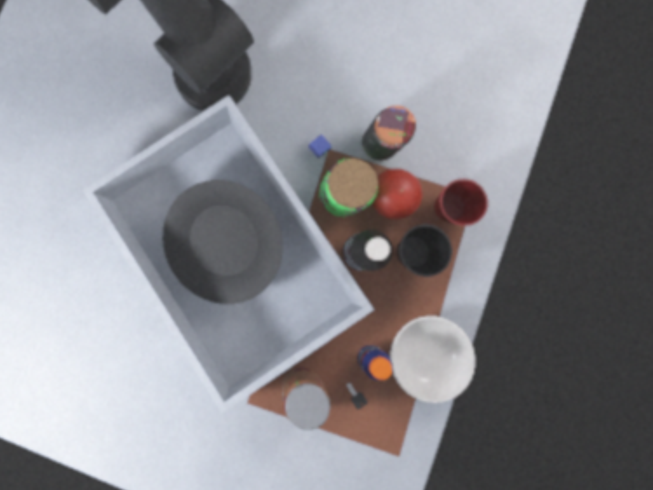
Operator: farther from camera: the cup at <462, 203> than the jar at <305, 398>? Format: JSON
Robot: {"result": true}
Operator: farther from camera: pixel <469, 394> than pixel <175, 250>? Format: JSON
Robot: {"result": true}
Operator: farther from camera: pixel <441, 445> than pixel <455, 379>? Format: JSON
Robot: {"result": true}
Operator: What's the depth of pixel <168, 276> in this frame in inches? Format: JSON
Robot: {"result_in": 40}
